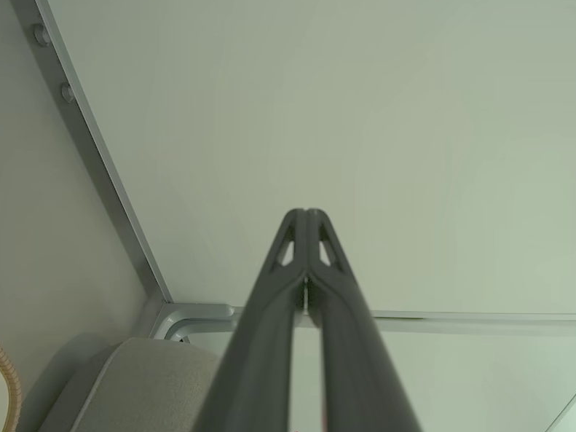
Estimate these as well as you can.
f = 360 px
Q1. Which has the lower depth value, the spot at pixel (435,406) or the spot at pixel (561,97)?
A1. Looks like the spot at pixel (561,97).

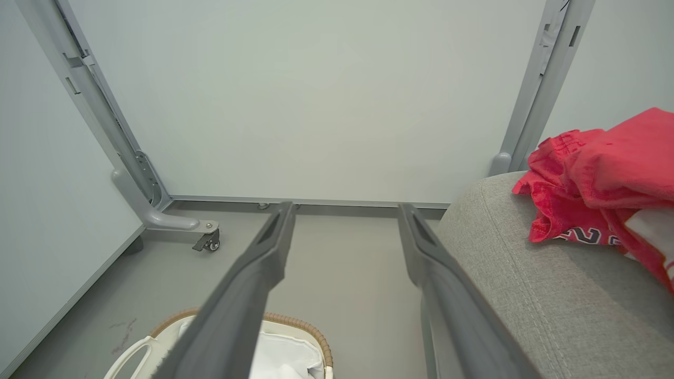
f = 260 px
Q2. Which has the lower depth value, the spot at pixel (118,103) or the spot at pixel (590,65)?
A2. Looks like the spot at pixel (590,65).

